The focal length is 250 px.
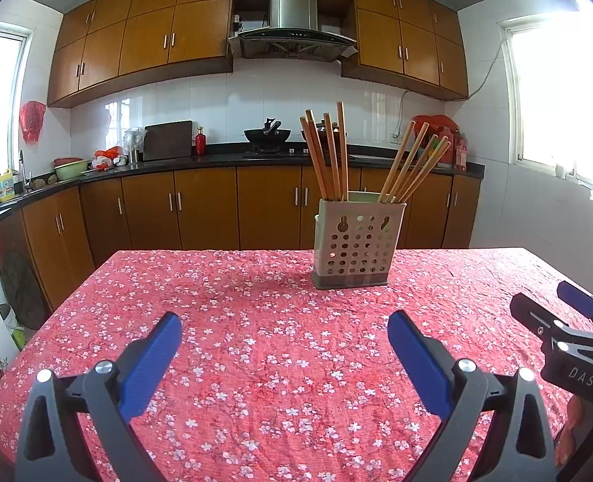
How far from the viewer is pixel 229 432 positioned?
6.31 inches

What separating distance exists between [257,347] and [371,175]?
144.5cm

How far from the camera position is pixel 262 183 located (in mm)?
1415

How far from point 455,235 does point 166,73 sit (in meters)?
2.603

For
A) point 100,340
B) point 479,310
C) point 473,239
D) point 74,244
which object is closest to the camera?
point 100,340

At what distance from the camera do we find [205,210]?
1413mm

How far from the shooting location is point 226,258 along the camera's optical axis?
47.0 centimetres

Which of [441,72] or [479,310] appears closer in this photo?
[479,310]

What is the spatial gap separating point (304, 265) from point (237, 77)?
183.3cm

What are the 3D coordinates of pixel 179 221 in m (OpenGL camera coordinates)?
(-0.715, 0.122, -1.407)

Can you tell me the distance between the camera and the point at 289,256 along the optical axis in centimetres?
49.2

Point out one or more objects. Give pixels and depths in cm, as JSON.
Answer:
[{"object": "wok", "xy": [269, 138], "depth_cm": 148.2}, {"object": "red floral cloth", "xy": [287, 366], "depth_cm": 24.1}, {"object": "cutting board", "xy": [167, 139], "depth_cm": 164.5}, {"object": "black counter", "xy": [214, 159], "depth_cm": 140.1}, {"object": "red bottle", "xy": [200, 140], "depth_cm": 168.0}]

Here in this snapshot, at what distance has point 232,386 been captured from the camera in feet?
0.691

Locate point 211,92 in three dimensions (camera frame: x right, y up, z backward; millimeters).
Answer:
(-653, 1174, -1636)

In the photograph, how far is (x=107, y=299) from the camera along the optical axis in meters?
0.309

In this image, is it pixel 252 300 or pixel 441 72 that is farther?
pixel 441 72

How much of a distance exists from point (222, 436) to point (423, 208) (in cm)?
182.7

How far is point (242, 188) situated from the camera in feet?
4.615
